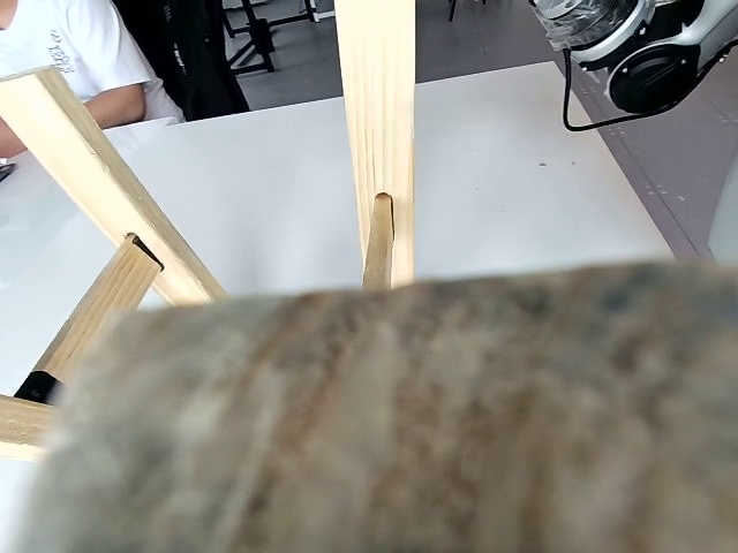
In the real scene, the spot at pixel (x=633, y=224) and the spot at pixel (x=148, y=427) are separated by 41 centimeters, point to point.
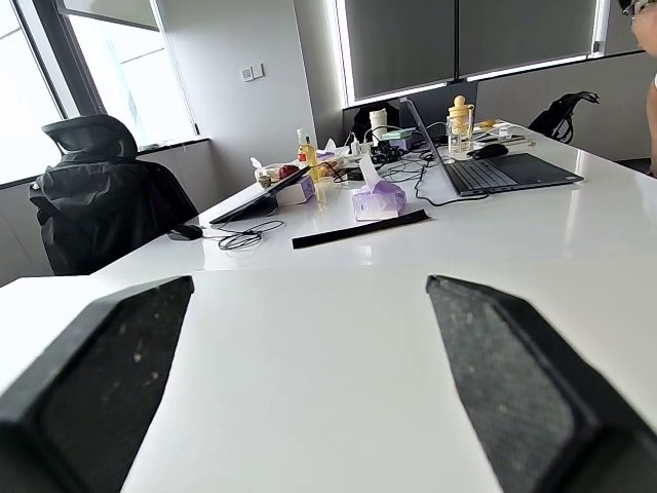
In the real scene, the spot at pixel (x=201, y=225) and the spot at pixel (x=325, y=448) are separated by 82 centimeters, point to point.
